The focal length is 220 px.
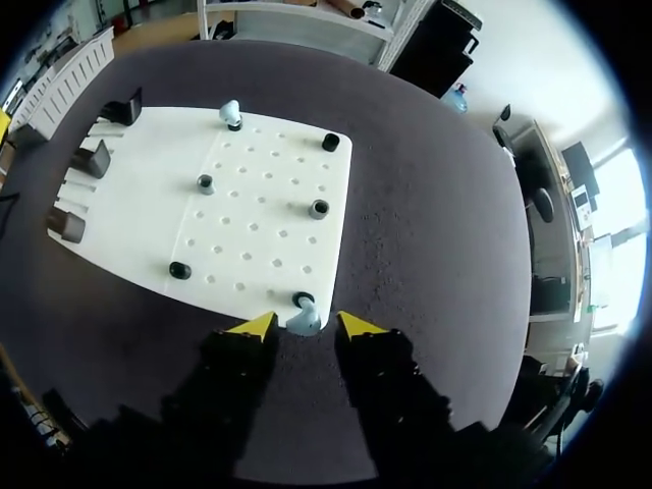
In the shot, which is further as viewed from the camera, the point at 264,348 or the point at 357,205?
the point at 357,205

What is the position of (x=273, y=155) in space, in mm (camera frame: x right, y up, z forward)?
(-31, 64, 157)

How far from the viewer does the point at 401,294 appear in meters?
0.159

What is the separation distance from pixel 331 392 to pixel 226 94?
0.930ft

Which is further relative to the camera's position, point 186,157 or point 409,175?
point 409,175

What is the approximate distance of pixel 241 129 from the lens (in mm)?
156

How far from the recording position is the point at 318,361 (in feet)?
0.439

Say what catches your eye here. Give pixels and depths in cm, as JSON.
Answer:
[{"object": "small glossy pale earbud", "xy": [304, 321], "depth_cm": 10.2}]

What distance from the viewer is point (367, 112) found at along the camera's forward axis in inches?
7.91

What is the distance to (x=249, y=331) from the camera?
0.083m

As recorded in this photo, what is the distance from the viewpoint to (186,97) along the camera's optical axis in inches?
6.35

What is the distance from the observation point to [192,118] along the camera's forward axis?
0.149m

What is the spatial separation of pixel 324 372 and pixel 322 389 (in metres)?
0.015

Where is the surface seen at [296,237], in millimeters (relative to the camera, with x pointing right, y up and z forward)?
(-11, 0, 146)

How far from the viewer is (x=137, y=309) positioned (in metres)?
0.112

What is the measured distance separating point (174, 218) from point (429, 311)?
21.6cm

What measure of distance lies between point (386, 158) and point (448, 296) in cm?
14.5
